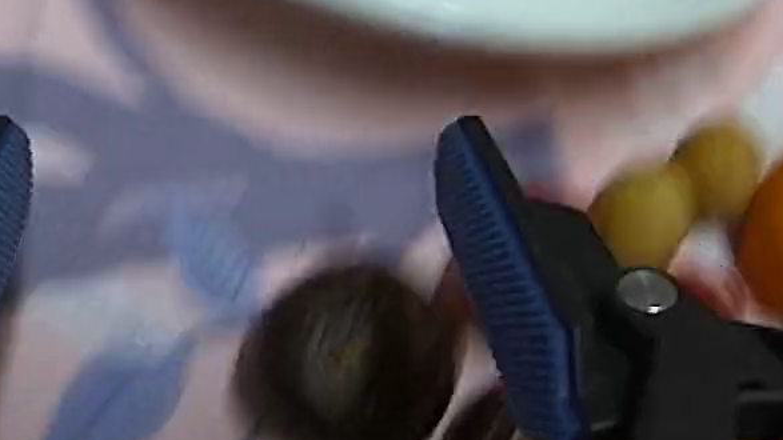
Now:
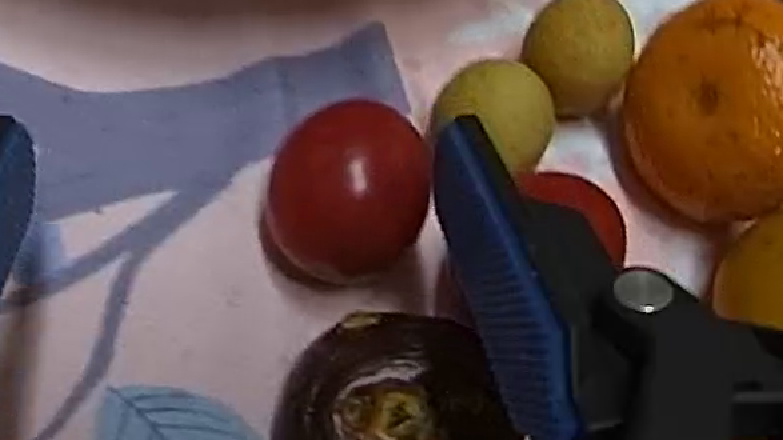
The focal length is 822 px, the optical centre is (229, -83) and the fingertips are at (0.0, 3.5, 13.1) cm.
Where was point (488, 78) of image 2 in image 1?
[639, 178]
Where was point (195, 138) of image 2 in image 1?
[382, 211]
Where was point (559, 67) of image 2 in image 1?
[702, 176]
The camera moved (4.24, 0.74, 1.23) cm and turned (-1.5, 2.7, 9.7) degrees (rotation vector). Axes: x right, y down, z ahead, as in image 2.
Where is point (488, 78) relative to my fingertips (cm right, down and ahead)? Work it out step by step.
Same point in image 1: (639, 178)
Lens distortion: too large to triangulate
Depth ≈ 14.3 cm
Right of the camera ≈ 4.7 cm
Down from the camera ≈ 2.9 cm
From the fingertips = (right, down, depth) − fingertips = (4.7, 2.9, 14.3) − (0.0, 3.5, 13.1) = (4.7, -0.6, 1.2) cm
Is that point where the fingertips would close? maybe
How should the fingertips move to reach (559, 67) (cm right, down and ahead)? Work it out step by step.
Same point in image 1: (702, 176)
Lens distortion: too large to triangulate
Depth ≈ 15.1 cm
Right of the camera ≈ 6.5 cm
Down from the camera ≈ 3.0 cm
From the fingertips = (right, down, depth) − fingertips = (6.5, 3.0, 15.1) − (0.0, 3.5, 13.1) = (6.5, -0.5, 2.0) cm
Is that point where the fingertips would close? no
